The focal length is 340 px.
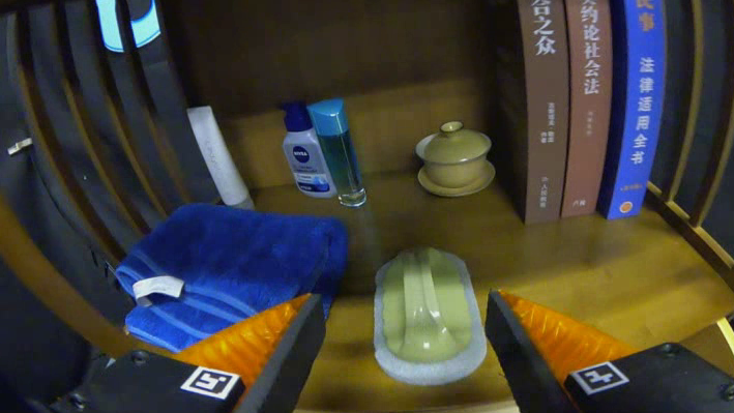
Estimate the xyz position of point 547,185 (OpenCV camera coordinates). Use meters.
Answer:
(0.160, -0.018, 0.272)

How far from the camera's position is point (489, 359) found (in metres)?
0.197

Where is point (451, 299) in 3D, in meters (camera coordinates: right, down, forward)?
(0.051, 0.068, 0.200)

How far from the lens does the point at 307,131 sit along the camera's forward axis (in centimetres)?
37.0

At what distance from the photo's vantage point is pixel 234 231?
28.5 cm

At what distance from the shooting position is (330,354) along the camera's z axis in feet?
0.757

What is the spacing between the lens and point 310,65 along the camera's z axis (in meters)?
0.373

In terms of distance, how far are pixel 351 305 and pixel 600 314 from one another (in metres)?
0.196

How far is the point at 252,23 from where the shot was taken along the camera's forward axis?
0.340m

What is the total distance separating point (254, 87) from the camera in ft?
1.292

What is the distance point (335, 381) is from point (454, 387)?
0.265ft

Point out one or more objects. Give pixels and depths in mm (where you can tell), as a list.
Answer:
- blue-capped clear bottle [340,151]
- saucer [463,192]: 353 mm
- pale green scrubbing brush [427,314]: 188 mm
- folded blue towel [227,267]: 242 mm
- white tube [219,158]: 379 mm
- wooden countertop [594,267]: 233 mm

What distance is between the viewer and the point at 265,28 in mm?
344

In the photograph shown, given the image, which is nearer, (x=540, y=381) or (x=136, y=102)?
(x=540, y=381)

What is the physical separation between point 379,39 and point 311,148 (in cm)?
16.6

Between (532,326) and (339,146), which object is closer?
(532,326)

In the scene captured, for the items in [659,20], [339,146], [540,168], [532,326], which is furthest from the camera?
[339,146]

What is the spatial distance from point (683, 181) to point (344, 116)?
347 millimetres
